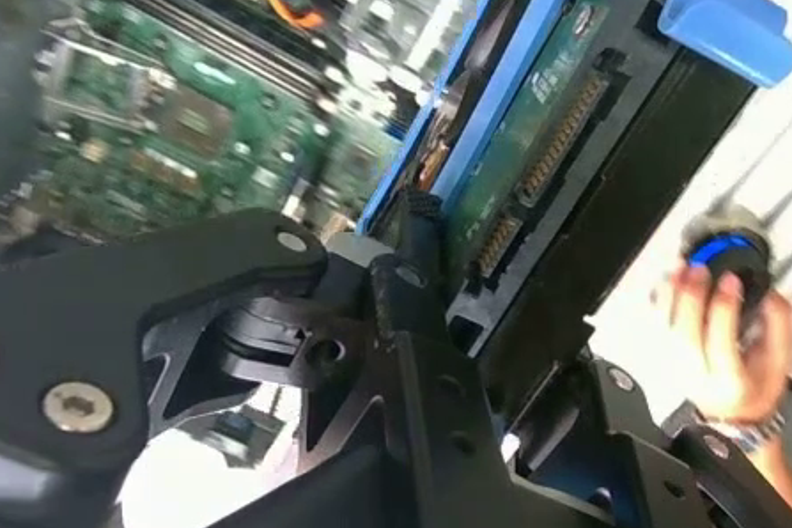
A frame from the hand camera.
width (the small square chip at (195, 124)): 4cm
